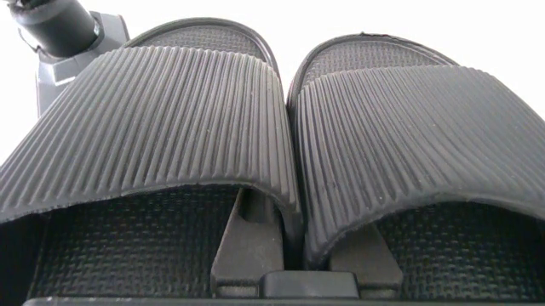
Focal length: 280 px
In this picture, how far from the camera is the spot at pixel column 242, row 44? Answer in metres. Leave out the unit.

0.154

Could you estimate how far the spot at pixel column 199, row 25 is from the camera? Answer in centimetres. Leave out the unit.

16.0

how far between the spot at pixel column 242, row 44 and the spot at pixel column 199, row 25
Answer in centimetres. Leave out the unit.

2.9

